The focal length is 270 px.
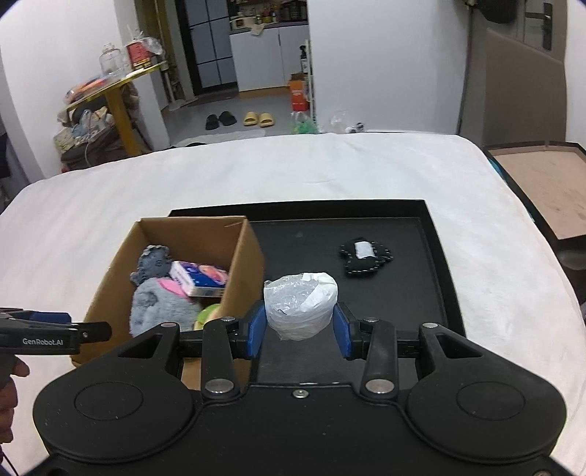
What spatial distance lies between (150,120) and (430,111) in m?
1.796

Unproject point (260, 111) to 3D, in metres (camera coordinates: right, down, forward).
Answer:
(-0.335, -1.082, 2.057)

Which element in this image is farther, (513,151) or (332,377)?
(513,151)

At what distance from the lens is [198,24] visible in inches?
85.38

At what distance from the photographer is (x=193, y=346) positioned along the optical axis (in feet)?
0.286

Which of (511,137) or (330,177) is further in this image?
(511,137)

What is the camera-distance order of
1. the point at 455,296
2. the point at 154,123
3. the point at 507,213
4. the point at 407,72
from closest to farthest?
the point at 455,296
the point at 507,213
the point at 407,72
the point at 154,123

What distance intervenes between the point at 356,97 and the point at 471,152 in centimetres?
103.6

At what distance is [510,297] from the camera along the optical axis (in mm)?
277

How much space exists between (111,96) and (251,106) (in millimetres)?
1478

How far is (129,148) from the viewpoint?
42.59 inches

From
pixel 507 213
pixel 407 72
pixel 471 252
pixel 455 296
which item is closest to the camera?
pixel 455 296

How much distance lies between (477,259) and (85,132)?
6.012ft

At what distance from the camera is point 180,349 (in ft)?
0.281

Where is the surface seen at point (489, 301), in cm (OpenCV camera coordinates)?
(23.9, 7.4, 28.1)

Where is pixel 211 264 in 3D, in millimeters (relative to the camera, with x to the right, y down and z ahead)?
(-114, 28, 338)

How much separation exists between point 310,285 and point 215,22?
3302 millimetres

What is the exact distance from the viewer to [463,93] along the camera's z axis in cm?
123.7

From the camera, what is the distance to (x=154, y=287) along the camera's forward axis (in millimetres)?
256

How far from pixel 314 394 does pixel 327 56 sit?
5.063 feet

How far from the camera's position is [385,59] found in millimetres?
1182

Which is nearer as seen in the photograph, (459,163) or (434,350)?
(434,350)

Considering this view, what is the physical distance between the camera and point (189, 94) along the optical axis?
8.898 ft
